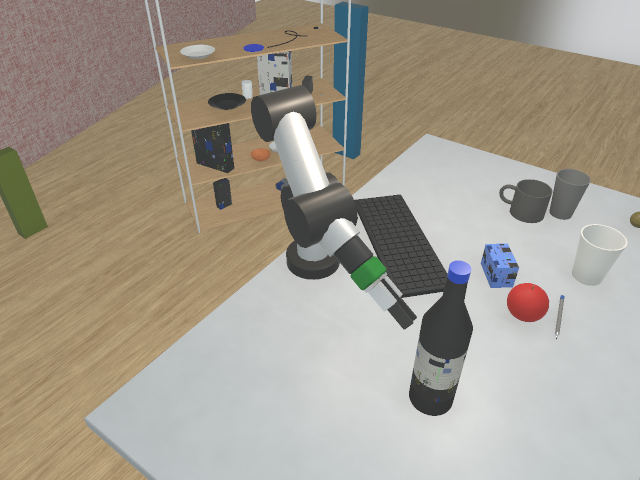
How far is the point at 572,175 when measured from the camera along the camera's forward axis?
1290mm

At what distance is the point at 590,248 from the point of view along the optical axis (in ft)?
3.477

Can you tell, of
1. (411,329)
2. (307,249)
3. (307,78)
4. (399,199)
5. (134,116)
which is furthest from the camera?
(134,116)

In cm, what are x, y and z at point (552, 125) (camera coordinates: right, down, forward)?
(167.4, -82.5, 372.8)

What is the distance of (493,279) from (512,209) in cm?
29.5

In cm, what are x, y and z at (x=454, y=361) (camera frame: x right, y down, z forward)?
(20.3, 18.4, 78.3)

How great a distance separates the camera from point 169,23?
431.2 cm

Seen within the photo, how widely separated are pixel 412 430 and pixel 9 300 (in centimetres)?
217.4

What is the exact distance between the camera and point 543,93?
4.171 meters

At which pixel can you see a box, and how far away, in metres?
(499, 266), 1.078 metres

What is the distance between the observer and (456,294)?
2.378 feet

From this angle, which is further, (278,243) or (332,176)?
(278,243)

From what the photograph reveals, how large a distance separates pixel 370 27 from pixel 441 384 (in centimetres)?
533.5

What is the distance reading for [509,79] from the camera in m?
4.399

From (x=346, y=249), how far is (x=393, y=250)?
30.8 centimetres

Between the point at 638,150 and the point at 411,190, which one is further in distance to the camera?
the point at 638,150

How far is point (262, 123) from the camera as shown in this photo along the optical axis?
1026 millimetres

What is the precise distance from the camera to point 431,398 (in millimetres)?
843
